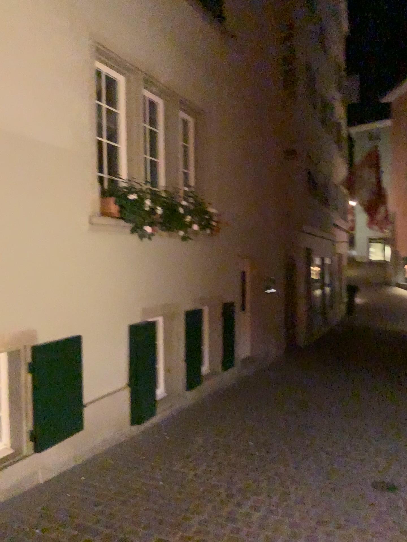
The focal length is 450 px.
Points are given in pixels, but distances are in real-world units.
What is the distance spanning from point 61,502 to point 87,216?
89.3 inches

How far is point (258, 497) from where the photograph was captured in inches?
132

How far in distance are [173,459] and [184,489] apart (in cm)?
55

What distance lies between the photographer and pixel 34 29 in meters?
3.43

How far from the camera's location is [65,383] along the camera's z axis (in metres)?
3.69

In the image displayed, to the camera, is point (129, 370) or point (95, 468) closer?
point (95, 468)

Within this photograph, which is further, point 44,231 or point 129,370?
point 129,370

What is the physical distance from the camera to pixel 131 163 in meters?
4.89

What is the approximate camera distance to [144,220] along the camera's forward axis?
4.44 m

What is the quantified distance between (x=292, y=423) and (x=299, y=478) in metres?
1.28

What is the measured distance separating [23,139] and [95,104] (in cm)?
102

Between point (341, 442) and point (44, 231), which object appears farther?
point (341, 442)

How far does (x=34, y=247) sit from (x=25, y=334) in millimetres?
663

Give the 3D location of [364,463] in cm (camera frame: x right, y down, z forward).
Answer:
(143, 176, 399)

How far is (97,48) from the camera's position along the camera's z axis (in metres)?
4.14

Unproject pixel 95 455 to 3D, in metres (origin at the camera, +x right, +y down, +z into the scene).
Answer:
(-0.96, 1.71, 4.05)

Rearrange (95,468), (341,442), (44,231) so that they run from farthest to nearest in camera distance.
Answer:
(341,442) → (95,468) → (44,231)

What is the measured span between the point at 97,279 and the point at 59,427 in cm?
130

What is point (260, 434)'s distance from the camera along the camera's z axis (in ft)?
15.2

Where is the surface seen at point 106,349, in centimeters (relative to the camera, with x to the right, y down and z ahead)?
(-91, 80, 427)

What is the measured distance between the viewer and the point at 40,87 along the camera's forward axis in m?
3.50

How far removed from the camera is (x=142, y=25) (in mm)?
4973

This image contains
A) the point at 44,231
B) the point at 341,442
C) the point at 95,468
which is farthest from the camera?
the point at 341,442
